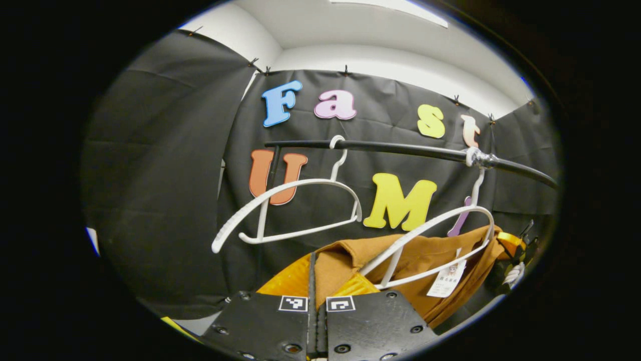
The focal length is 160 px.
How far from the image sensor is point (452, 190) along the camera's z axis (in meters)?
0.620

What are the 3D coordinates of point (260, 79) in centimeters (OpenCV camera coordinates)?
(-42.1, -78.3, 80.5)

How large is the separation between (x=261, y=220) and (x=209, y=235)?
816 millimetres

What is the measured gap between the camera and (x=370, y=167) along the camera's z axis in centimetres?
70.0

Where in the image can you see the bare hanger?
(295, 200)

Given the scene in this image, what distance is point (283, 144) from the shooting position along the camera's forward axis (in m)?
0.358

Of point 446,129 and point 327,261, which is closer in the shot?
point 327,261

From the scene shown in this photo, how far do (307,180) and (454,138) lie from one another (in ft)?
2.848

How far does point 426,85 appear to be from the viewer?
2.324 ft

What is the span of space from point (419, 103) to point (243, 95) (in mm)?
1027

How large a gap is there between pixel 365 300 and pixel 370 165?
2.246ft

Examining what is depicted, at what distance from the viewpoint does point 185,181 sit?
1.846 ft

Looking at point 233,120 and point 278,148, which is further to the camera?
point 233,120

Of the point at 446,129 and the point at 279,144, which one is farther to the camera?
the point at 446,129

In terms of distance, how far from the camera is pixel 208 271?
0.630 meters

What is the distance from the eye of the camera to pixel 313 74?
783 millimetres

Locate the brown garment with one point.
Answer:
[430,261]

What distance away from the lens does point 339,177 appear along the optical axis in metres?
0.717

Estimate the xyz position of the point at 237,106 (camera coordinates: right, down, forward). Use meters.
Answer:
(-0.506, -0.513, 0.749)
